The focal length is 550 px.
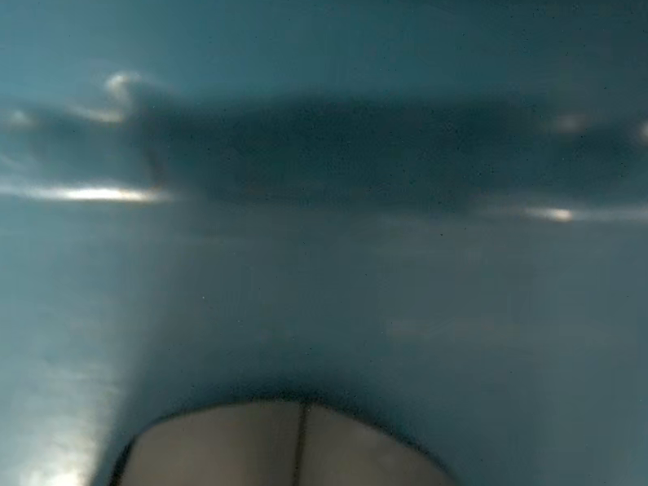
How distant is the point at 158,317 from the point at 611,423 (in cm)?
7.0

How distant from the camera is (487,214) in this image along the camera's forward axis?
8.0cm

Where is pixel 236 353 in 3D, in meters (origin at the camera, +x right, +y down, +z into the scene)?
(-0.014, 0.016, 0.083)

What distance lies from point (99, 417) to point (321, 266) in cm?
4.3

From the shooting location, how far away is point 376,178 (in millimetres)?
78

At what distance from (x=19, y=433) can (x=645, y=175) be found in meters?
0.099

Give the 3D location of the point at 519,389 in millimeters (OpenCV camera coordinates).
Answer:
(29, 21, 84)

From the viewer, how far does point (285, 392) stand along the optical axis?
8.4cm

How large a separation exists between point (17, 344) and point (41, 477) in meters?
0.022

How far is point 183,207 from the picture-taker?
8.0 cm

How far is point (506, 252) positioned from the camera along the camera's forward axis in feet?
0.266

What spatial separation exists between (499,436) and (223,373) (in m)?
0.043

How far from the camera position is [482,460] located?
0.086 m

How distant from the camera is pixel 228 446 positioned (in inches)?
3.08

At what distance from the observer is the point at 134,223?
0.263 ft

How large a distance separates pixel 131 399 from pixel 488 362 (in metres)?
0.056

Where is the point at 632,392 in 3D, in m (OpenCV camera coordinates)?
(0.044, 0.021, 0.084)

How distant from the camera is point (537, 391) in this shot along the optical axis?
0.276ft
